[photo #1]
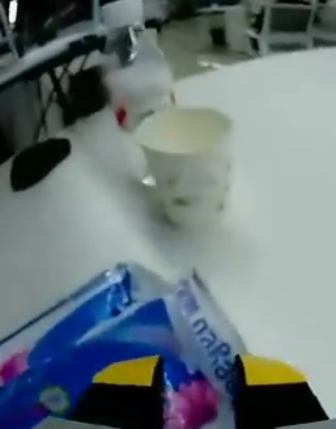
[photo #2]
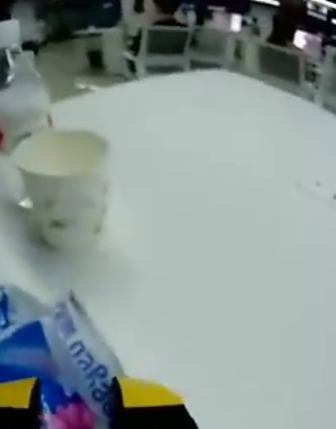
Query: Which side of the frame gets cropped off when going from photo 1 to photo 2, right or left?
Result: Left.
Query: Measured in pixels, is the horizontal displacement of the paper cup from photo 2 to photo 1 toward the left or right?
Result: Right.
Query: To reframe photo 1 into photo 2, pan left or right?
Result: Right.
